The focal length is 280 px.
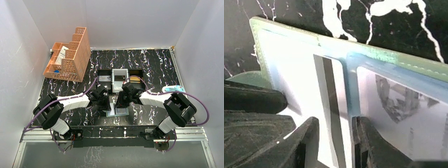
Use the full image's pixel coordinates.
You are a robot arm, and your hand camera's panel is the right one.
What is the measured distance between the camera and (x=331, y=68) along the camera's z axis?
0.147 m

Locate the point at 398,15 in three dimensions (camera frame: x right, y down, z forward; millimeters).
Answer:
(25, -28, 114)

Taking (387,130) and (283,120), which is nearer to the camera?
(387,130)

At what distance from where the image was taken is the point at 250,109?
0.179 meters

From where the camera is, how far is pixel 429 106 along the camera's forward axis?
0.115 m

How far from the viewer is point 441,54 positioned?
0.361ft

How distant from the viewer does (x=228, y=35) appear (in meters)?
0.207

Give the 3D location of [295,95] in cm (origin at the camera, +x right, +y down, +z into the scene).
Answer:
(-2.6, 0.7, 18.1)

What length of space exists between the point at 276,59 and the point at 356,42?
2.50 inches

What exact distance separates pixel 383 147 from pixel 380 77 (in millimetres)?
40

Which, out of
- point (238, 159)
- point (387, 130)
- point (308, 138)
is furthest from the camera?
point (238, 159)

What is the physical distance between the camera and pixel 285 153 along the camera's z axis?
92 millimetres

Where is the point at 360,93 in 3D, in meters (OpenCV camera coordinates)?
(0.012, 0.005, 0.140)

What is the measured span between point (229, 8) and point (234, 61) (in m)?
0.047

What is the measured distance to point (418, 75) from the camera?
0.117 meters

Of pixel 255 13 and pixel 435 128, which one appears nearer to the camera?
pixel 435 128

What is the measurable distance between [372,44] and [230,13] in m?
0.110

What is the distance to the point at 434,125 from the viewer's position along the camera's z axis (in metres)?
0.117

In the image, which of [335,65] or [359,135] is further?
[335,65]

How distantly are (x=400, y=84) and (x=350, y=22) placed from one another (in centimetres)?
3.7

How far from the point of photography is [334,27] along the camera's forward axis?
5.48 inches

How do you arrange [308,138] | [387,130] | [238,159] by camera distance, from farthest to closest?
[238,159] → [387,130] → [308,138]

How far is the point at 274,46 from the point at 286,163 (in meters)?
0.104
